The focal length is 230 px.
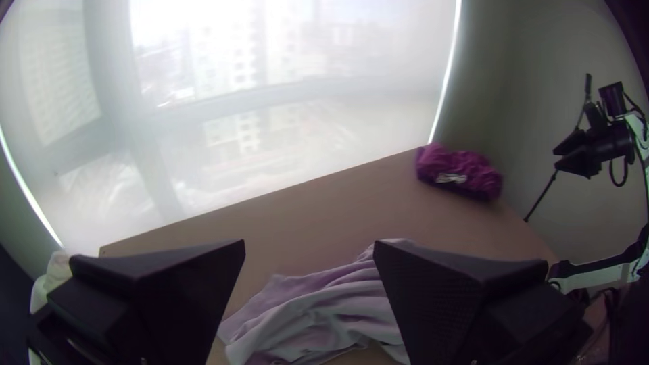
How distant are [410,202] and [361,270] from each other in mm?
301

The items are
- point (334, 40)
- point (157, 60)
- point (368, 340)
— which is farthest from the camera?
point (334, 40)

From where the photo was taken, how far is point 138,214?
0.701m

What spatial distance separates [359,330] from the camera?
1.019 feet

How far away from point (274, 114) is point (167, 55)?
0.392m

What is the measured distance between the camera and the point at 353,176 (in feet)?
2.242

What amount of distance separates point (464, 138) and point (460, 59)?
0.615 m

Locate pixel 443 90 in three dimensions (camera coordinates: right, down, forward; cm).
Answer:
(69.0, -48.9, 97.1)

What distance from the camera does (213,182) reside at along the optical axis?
0.781m

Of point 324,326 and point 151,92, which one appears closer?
point 324,326

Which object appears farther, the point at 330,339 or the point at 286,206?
the point at 286,206

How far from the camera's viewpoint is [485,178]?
55.6 cm

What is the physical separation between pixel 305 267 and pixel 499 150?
1914mm

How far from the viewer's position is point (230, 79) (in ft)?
1.972

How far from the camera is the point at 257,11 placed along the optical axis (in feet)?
1.654

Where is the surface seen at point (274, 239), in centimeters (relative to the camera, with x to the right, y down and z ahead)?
(-7.6, 11.8, 51.0)

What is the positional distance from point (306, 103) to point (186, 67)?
1.335ft

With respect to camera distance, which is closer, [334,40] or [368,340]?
[368,340]

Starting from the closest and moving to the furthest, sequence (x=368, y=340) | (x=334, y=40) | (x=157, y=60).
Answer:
(x=368, y=340) < (x=157, y=60) < (x=334, y=40)

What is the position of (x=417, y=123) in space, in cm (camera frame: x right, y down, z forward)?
(54.2, -31.6, 103.9)

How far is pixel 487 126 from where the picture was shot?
1.360 meters

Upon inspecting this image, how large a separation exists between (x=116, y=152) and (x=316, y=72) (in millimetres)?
698

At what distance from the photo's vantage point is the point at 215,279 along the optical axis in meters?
0.079
